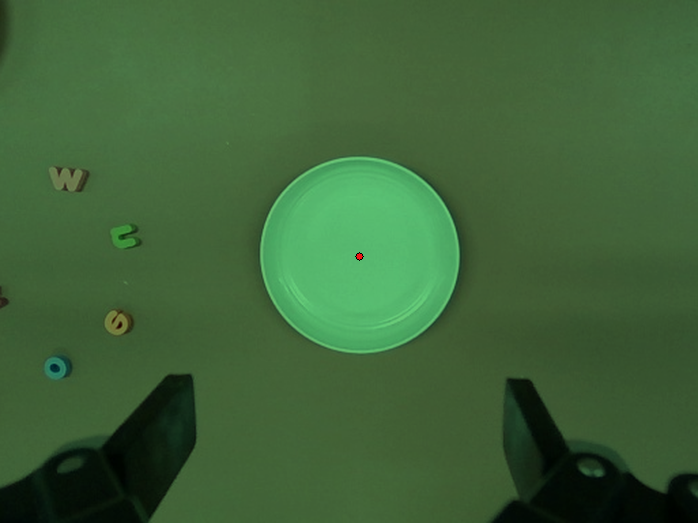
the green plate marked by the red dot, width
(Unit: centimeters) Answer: Approximately 20.0 cm
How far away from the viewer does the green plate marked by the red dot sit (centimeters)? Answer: Approximately 54.3 cm
